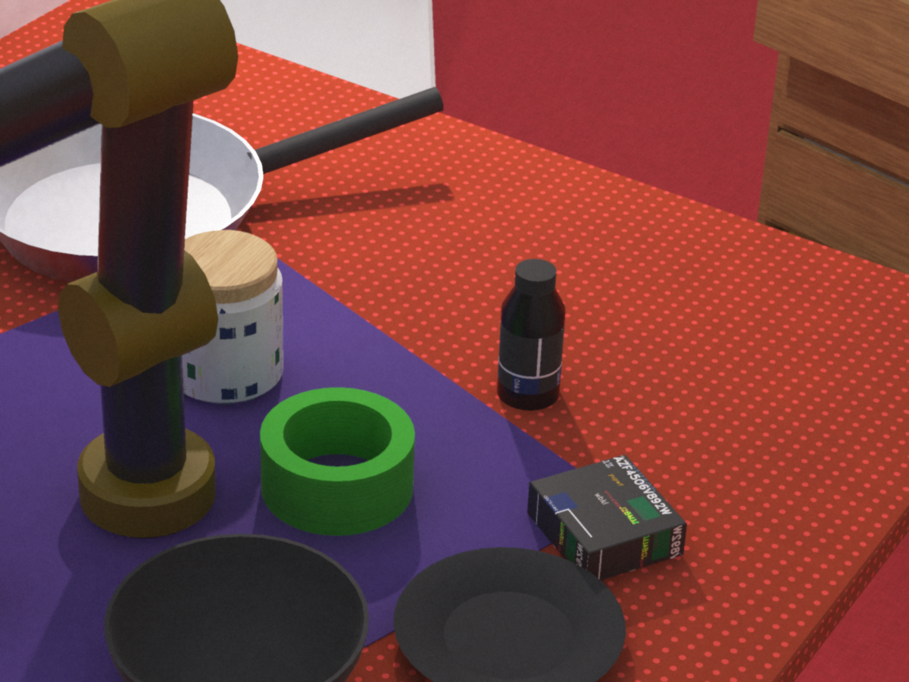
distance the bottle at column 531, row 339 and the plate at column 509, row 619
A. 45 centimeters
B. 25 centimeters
B. 25 centimeters
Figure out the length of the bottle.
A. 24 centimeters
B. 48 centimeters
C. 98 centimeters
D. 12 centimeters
D. 12 centimeters
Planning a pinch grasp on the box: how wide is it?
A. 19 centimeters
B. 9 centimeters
B. 9 centimeters
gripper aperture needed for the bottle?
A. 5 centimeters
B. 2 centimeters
A. 5 centimeters
